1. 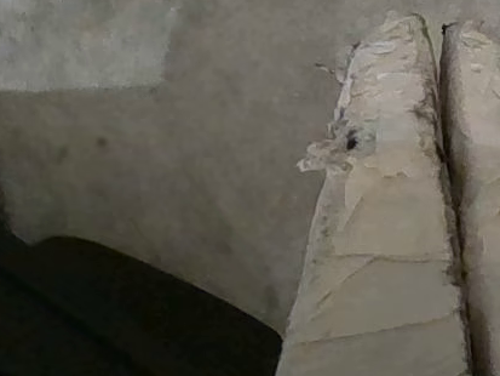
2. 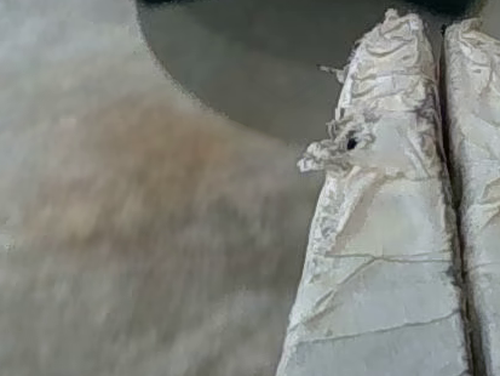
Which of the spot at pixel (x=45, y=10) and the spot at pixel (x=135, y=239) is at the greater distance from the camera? The spot at pixel (x=45, y=10)
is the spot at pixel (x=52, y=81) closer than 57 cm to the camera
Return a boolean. False
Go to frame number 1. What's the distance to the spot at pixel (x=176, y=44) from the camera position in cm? 52.2 cm
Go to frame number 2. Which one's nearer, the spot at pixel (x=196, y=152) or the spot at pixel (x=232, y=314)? The spot at pixel (x=232, y=314)
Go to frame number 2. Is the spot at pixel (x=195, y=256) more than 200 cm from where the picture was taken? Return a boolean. False
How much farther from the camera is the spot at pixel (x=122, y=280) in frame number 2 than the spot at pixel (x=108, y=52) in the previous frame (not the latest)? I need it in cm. 41.9 cm
